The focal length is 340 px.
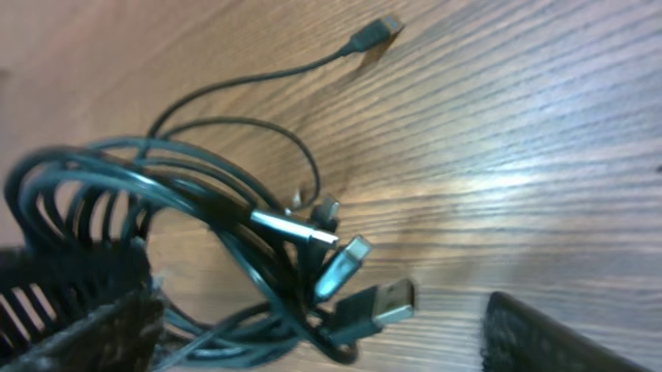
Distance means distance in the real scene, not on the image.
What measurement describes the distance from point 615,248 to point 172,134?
0.392m

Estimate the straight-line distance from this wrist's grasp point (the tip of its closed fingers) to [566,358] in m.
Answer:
0.055

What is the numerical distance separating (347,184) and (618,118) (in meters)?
0.162

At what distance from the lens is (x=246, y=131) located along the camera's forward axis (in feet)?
1.026

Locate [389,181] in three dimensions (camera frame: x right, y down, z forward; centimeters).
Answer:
(4.3, -0.2, 23.6)

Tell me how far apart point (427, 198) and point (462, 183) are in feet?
0.080

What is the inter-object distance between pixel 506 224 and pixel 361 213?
0.311 ft

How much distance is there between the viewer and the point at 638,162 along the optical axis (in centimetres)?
16.5

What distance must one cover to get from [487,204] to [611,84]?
0.284ft

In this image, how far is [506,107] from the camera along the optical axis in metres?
0.198

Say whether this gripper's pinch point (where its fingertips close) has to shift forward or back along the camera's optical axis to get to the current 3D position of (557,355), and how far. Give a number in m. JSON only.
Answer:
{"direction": "back", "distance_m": 0.029}

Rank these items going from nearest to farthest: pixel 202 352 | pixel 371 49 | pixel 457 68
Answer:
pixel 202 352 < pixel 457 68 < pixel 371 49

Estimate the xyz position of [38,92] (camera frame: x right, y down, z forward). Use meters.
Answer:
(-0.526, -0.167, 0.604)

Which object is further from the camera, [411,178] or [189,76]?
[189,76]

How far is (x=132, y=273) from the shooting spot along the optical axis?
0.467ft

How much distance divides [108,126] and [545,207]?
1.676ft

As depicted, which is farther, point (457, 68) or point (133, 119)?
point (133, 119)

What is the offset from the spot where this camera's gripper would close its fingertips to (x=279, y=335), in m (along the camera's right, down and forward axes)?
(-0.019, 0.025, 0.038)

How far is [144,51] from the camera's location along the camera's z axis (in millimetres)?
413

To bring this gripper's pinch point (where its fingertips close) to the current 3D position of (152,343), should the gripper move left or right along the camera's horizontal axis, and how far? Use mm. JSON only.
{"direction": "left", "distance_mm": 44}

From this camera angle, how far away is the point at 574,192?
0.587 ft

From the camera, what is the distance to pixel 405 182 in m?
0.229

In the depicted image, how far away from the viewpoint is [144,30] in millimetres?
415

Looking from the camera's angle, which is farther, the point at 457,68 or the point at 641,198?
the point at 457,68

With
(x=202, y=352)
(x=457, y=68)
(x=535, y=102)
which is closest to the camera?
(x=202, y=352)

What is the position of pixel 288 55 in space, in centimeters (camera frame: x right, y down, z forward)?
(-3.5, -11.1, 28.8)

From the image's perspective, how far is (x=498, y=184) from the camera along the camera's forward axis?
199 millimetres
